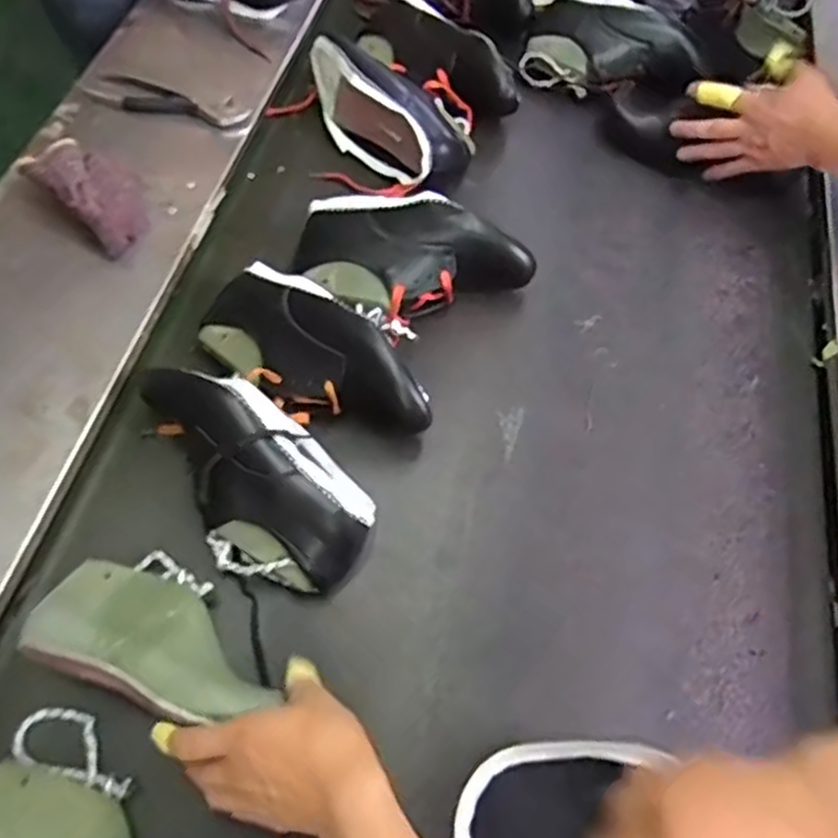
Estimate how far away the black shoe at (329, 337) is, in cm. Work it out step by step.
Opposite edges: (217, 295), (431, 424)
Actual size parallel to the image plane: about 23.6 cm
Size in pixels = sqrt((431 - 217)^2 + (424 - 295)^2) = 250 px
Focal length: about 700 px
Depth = focal length * actual size / size in pixels = 700 * 23.6 / 250 = 66.1 cm
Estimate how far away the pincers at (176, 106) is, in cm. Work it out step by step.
Opposite edges: (80, 85), (238, 130)
Actual size parallel to the image plane: about 19.3 cm
Size in pixels = sqrt((238 - 80)^2 + (130 - 85)^2) = 164 px
Depth = focal length * actual size / size in pixels = 700 * 19.3 / 164 = 82.4 cm
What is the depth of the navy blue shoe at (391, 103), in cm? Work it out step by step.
Opposite edges: (309, 54), (470, 161)
Actual size parallel to the image plane: about 23.4 cm
Size in pixels = sqrt((470 - 309)^2 + (161 - 54)^2) = 193 px
Depth = focal length * actual size / size in pixels = 700 * 23.4 / 193 = 84.9 cm
